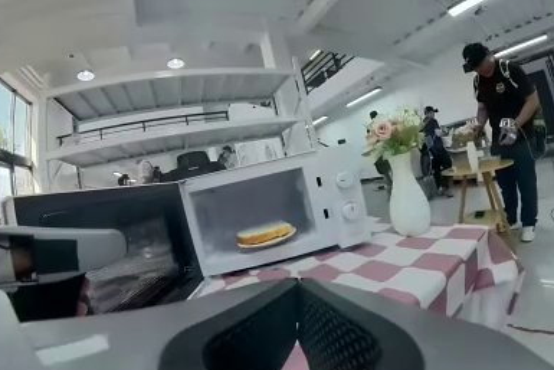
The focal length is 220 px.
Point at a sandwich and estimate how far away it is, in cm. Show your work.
Position in the image: (265, 235)
Endpoints: (238, 241), (289, 226)
Span in pixels = √((289 - 238)² + (241 - 226)²) = 53 px
Real span ≈ 13.0 cm
Depth = focal length · real span / span in pixels = 220 · 13.0 / 53 = 54.0 cm
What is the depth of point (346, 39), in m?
2.818
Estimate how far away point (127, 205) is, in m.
0.291
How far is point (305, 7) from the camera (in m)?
2.236
